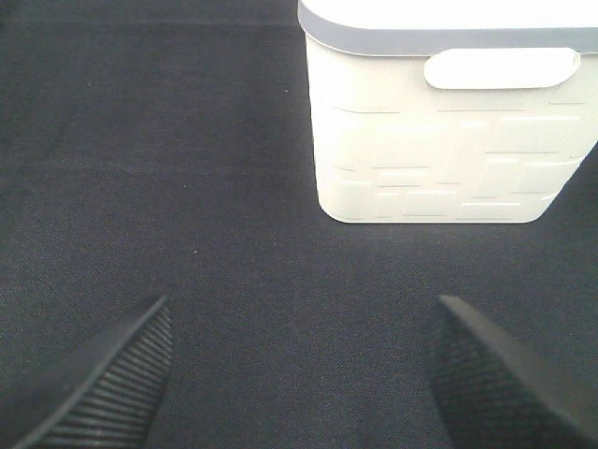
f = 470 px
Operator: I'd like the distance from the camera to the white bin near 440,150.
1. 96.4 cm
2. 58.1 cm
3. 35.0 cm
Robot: 3. 35.0 cm
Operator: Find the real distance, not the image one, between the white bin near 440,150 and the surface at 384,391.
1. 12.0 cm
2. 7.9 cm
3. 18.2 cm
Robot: 3. 18.2 cm
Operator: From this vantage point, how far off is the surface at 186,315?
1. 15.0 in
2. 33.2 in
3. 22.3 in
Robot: 1. 15.0 in
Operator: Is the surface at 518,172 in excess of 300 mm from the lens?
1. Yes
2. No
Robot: 1. Yes
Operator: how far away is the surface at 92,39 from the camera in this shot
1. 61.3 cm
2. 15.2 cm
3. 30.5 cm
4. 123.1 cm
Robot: 1. 61.3 cm
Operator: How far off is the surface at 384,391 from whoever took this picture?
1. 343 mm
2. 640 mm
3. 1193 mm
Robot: 1. 343 mm
